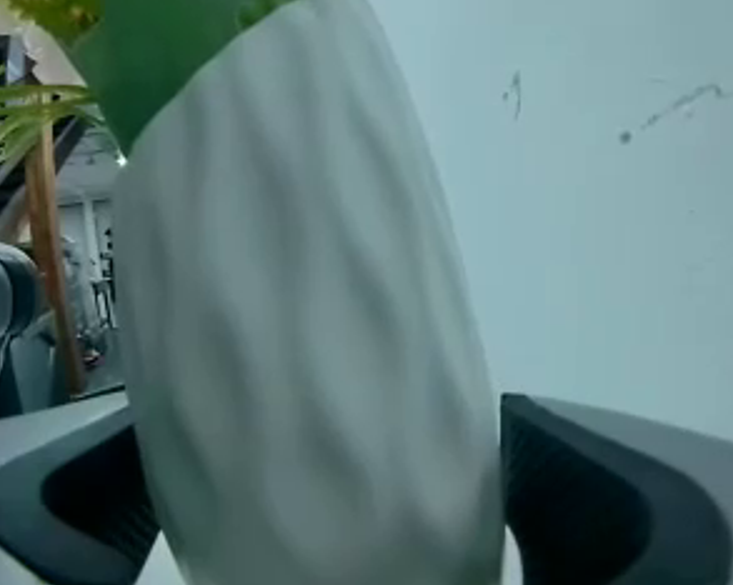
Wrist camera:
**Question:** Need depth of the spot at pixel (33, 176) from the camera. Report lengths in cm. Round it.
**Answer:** around 208 cm

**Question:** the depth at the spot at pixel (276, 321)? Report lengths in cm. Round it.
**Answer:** around 6 cm

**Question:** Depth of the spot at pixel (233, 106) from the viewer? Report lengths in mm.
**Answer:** around 54 mm

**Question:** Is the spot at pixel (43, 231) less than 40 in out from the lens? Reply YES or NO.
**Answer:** NO

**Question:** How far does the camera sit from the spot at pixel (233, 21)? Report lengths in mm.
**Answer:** around 58 mm

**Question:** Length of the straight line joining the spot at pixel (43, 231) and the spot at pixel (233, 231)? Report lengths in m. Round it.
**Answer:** around 3.17 m

